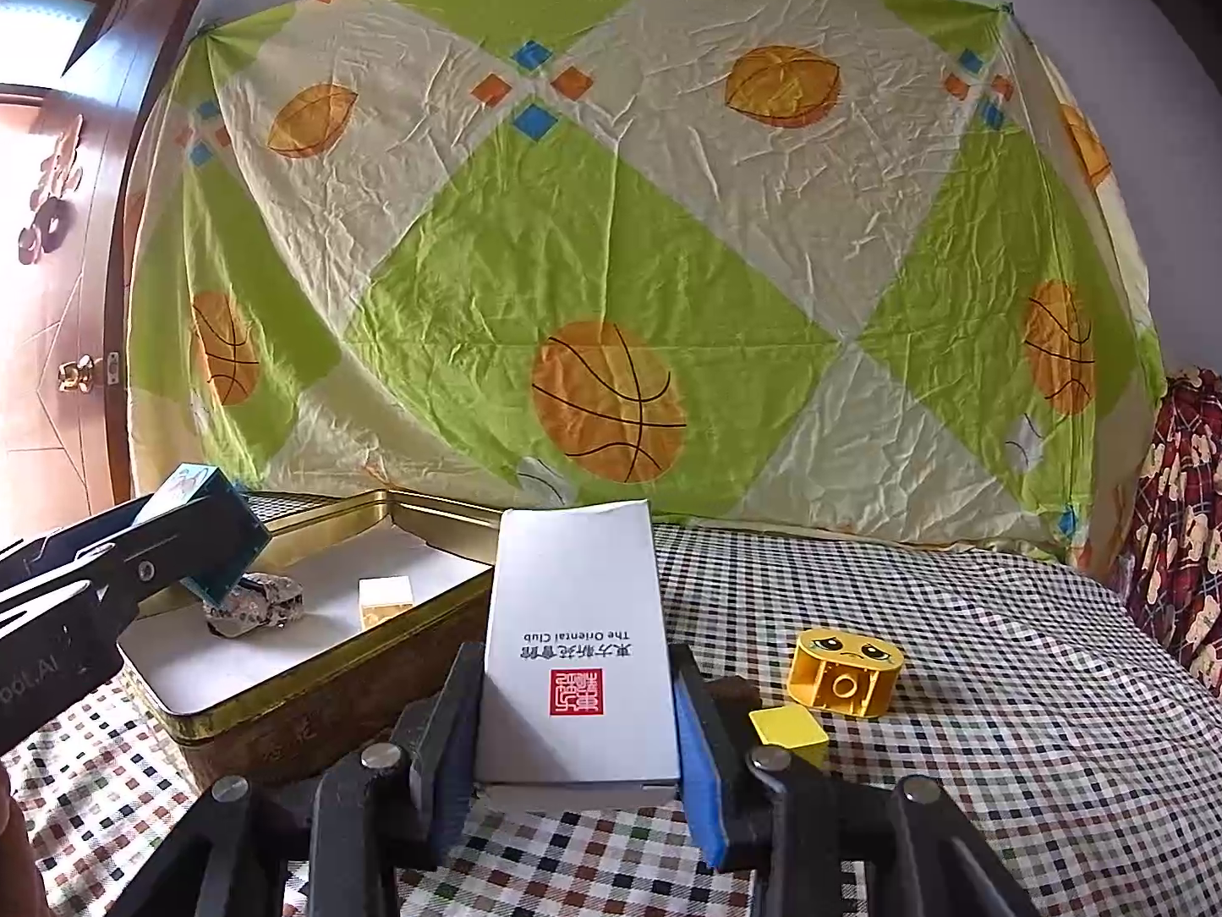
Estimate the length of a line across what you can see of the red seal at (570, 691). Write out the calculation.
True span ≈ 1.1 cm
Endpoints: (550, 691), (602, 691)
Span in the image = 602 − 550 = 52 px
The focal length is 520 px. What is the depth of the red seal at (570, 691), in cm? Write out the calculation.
Depth = focal length × true span ÷ span in the image = 520 × 1.1 ÷ 52 = 11.0 cm
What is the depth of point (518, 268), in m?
0.470
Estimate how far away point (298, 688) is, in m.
0.174
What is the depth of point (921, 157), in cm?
35.8
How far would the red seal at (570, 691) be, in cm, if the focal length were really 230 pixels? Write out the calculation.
Depth = focal length × true span ÷ span in the image = 230 × 1.1 ÷ 52 = 4.9 cm
